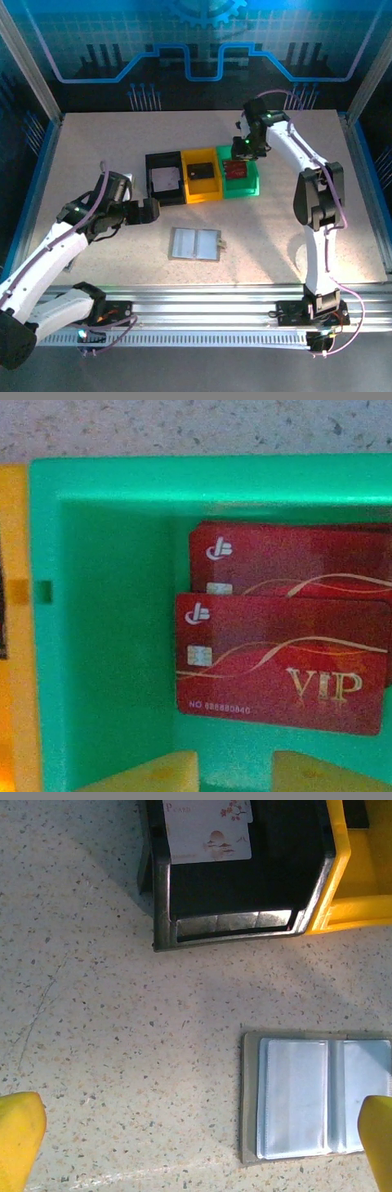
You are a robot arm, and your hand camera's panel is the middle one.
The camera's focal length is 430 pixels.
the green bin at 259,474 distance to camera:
9.5 centimetres
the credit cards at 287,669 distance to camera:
16.7 centimetres
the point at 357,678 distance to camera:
15.9 centimetres
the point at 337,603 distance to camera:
15.8 centimetres
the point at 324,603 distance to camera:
16.0 centimetres
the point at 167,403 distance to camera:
18.2 centimetres
